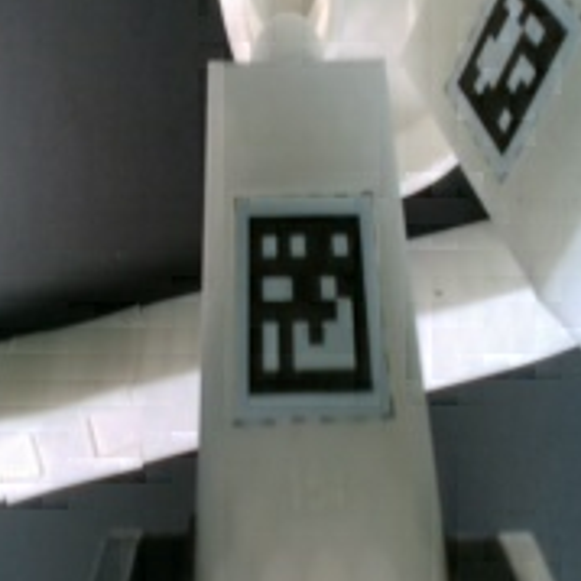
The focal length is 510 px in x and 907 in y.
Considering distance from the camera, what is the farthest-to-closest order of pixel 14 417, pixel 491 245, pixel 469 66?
pixel 491 245
pixel 14 417
pixel 469 66

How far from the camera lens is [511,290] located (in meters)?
0.188

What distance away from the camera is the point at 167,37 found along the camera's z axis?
6.91 inches

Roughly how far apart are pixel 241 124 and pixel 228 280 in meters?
0.018

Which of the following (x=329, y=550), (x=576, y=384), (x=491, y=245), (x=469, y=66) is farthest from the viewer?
(x=576, y=384)

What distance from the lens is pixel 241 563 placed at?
0.235ft

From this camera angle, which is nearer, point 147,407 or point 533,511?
point 147,407

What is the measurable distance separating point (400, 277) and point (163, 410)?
0.121 m

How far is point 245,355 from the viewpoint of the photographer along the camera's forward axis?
0.080m

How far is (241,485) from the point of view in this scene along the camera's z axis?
0.244ft

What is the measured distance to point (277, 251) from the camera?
85mm

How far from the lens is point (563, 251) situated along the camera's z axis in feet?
0.364

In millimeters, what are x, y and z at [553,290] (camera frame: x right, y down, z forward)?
(57, 0, 113)

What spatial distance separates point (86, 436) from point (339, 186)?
0.431ft

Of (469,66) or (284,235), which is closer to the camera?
(284,235)

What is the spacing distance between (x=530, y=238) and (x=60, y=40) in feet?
0.485

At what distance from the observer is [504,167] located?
0.409 ft

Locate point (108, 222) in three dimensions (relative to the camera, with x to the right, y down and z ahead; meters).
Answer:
(-0.069, -0.014, 0.193)

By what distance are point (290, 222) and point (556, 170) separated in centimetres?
6.5

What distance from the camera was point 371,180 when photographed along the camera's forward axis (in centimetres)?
9.0

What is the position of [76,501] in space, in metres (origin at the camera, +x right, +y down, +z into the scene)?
(-0.097, 0.054, 0.231)

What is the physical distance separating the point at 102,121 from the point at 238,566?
13.7 centimetres

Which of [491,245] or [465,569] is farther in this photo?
[491,245]
